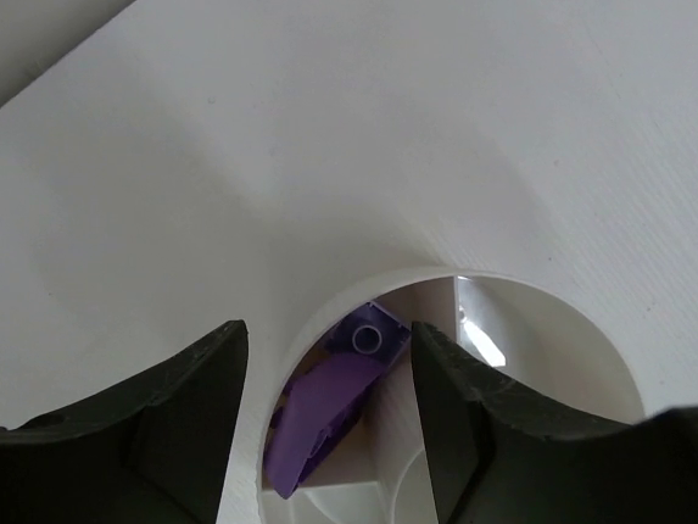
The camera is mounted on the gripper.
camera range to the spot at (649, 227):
27.1cm
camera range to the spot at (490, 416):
7.3cm
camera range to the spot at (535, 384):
23.4cm
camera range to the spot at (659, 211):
27.1cm
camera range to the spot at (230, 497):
25.5cm
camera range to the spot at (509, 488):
6.1cm
